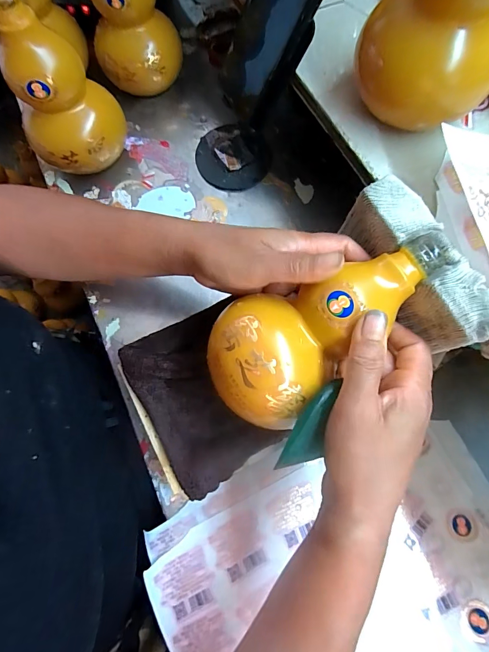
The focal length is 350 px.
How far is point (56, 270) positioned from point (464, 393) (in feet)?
1.359

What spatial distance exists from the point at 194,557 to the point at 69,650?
0.436 feet

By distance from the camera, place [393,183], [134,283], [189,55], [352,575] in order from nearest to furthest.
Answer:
[352,575] < [393,183] < [134,283] < [189,55]

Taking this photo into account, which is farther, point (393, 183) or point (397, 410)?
point (393, 183)

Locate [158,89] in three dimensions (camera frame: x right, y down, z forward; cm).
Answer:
(-10.7, -29.9, 41.3)

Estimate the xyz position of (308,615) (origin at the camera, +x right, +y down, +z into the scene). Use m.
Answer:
(0.035, 0.152, 0.204)

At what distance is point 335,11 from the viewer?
30.6 cm

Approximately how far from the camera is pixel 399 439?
20.8 cm

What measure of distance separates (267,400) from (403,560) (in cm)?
22.1

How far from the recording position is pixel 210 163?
16.11 inches

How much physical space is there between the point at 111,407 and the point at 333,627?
0.248m

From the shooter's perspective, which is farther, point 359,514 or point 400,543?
point 400,543

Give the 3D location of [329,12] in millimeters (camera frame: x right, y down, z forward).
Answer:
(81, -300, 305)

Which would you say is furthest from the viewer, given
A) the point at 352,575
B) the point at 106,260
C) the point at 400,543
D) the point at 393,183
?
the point at 400,543

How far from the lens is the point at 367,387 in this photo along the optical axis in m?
0.207

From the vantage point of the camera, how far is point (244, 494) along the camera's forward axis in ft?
1.091

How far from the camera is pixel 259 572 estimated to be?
0.320 meters

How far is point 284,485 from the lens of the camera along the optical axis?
0.335 meters

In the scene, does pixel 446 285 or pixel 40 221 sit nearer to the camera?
pixel 446 285

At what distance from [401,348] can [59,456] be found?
0.233 m

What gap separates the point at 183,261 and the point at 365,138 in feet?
0.596

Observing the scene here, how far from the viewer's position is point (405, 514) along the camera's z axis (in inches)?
13.25

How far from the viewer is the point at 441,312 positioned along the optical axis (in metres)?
0.226
